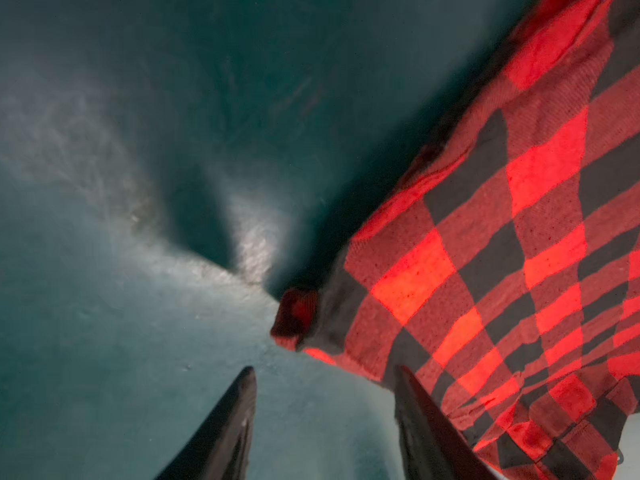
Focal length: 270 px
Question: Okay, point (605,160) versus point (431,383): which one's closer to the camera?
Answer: Point (605,160)

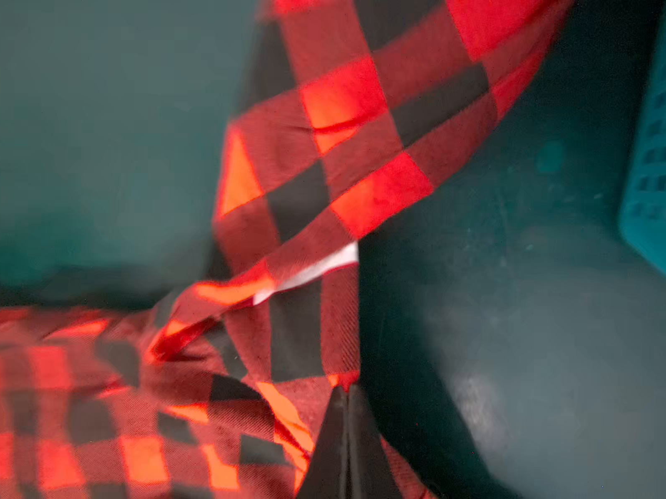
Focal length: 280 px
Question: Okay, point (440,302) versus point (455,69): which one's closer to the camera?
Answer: Point (455,69)

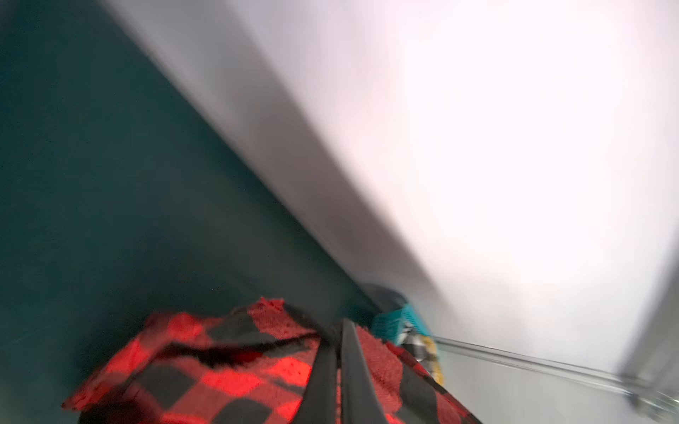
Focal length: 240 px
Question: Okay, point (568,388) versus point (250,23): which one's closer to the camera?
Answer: Point (250,23)

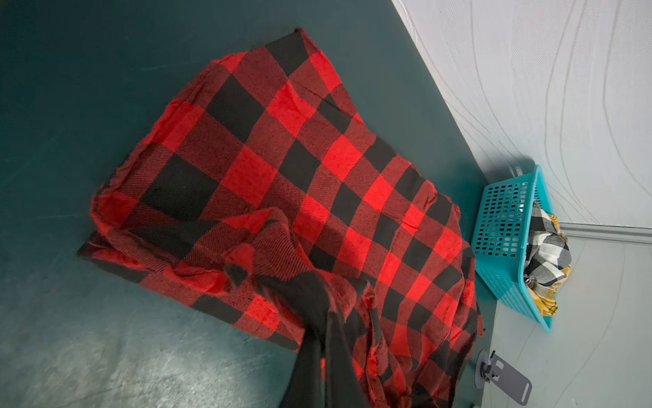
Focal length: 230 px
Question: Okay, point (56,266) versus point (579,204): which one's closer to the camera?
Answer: Point (56,266)

